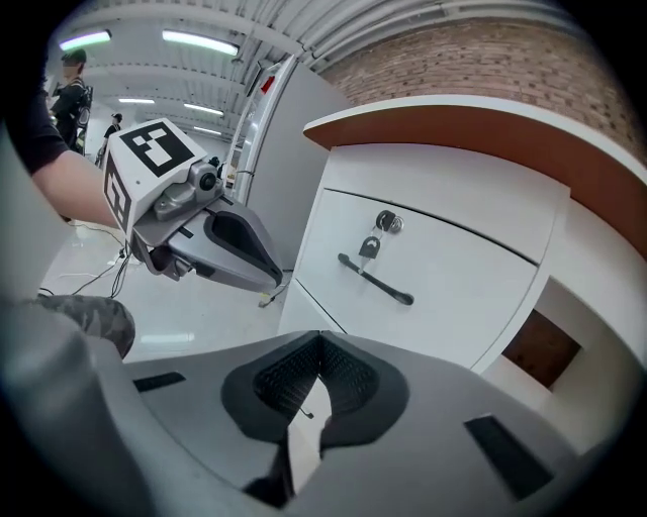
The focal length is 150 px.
What is the distance between the camera and pixel (429, 230)? Answer: It's roughly 138 mm from the lens.
Is pixel (222, 137) or pixel (445, 356) the nearer one? Answer: Closer: pixel (445, 356)
For this image, determine the depth of pixel (382, 224). Answer: Close to 171 mm.
